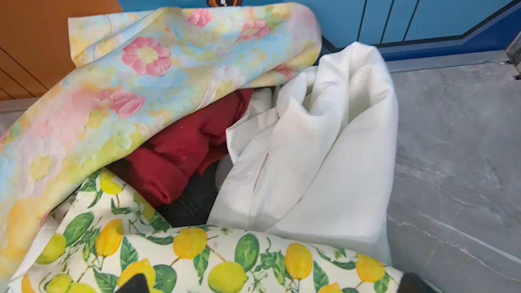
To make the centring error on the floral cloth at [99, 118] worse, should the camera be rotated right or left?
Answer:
Right
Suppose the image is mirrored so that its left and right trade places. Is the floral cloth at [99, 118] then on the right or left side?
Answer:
Right
